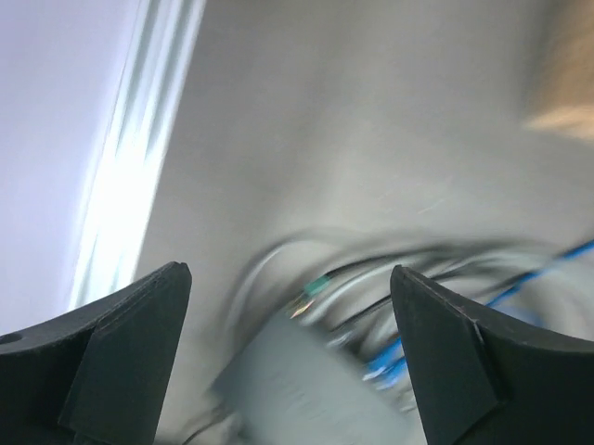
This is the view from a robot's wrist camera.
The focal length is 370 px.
Operator: Say the depth of the switch at (297,384). Answer in centimetres.
Robot: Roughly 33.3cm
Operator: In the actual world, the spot at (36,383) is how far from the switch at (297,384), in centimetres?
Robot: Roughly 30.1cm
Operator: The spot at (68,152) is how far from the spot at (302,375), in centimetres?
Robot: Roughly 28.4cm
Operator: What depth would a depth sensor at the camera report for the spot at (302,375), in centimetres?
Robot: Roughly 33.3cm
Operator: For this image, is the spot at (552,233) less than 74cm away from the camera? Yes or no?
Robot: Yes
